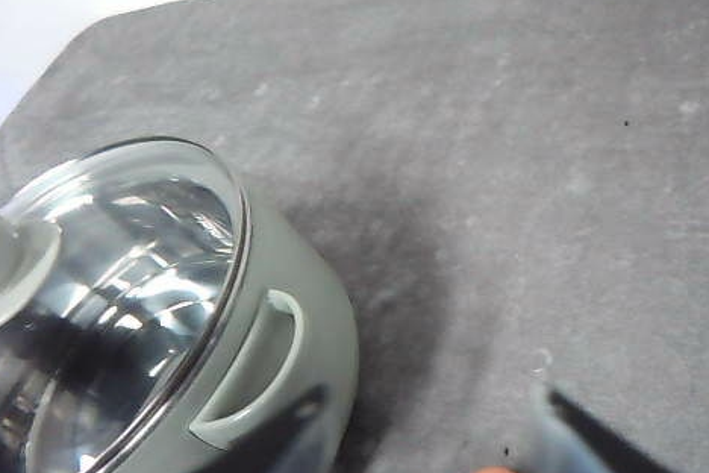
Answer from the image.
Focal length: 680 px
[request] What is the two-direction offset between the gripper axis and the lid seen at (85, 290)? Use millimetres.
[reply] 220 millimetres left / 98 millimetres down
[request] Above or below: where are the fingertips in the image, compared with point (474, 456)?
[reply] above
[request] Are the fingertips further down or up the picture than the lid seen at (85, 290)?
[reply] down
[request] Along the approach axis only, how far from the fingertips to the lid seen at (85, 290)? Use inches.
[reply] about 11.3 inches
